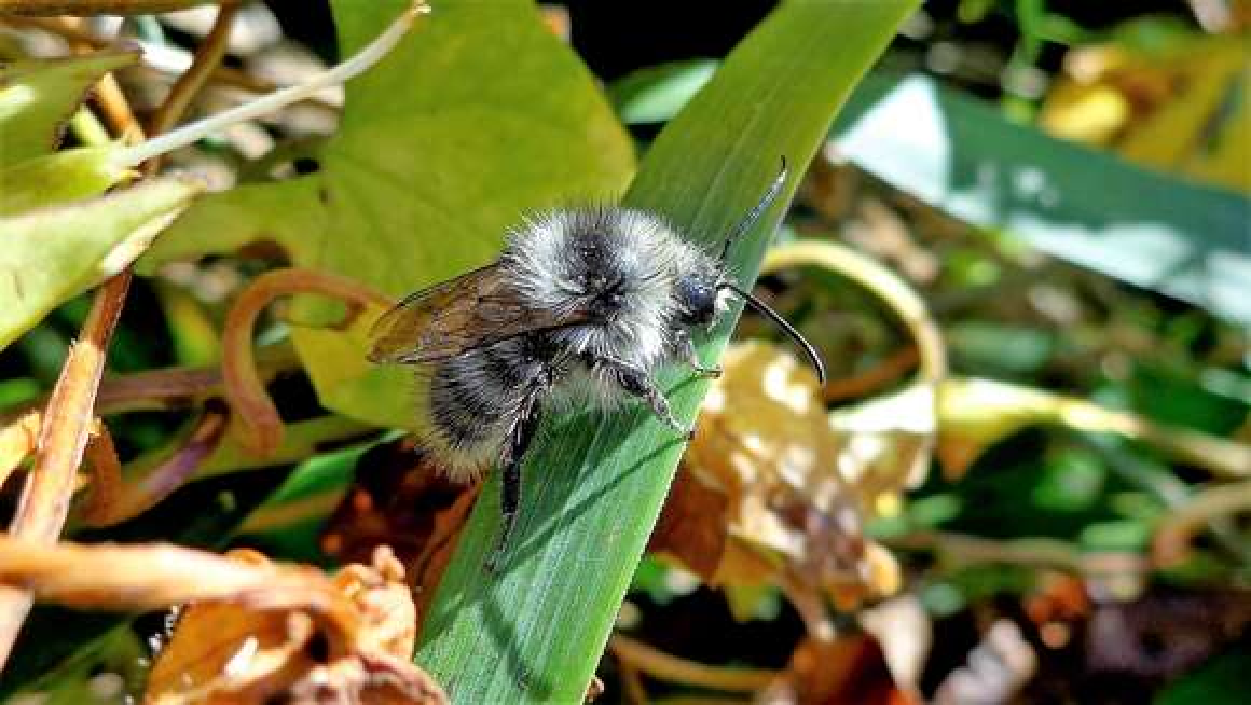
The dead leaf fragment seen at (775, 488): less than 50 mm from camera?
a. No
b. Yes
a. No
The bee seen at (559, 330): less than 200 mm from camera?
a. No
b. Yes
b. Yes
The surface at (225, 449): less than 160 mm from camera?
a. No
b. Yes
b. Yes
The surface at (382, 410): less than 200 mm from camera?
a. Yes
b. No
a. Yes
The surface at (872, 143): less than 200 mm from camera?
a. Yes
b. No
a. Yes
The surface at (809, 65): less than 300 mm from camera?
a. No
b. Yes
b. Yes
